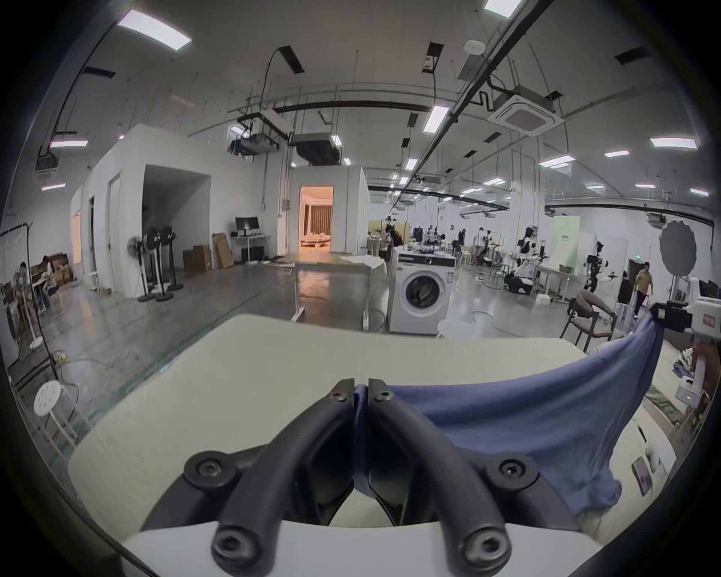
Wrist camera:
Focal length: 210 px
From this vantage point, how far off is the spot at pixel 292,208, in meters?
Around 6.603 m.
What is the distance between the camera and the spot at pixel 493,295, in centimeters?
Around 392.1 cm.
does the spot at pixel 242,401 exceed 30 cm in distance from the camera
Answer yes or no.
Yes.
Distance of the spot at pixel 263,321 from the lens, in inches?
Around 40.0 in.
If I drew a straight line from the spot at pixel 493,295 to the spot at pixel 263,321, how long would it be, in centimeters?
Around 437.9 cm.
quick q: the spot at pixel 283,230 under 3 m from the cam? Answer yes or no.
No.
